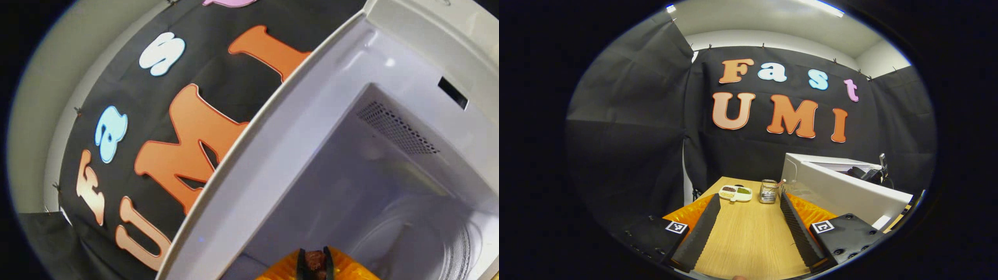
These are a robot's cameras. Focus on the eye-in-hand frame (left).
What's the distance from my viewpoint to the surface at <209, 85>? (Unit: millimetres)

Looks like 659mm.

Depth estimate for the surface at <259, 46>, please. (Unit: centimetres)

The depth is 65.5cm.

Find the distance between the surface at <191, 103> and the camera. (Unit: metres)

Approximately 0.659m.

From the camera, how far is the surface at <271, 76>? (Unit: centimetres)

The surface at <271, 76> sits about 62.3cm away.

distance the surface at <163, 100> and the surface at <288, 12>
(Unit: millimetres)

Best guess: 593mm.

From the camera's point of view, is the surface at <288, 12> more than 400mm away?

Yes.

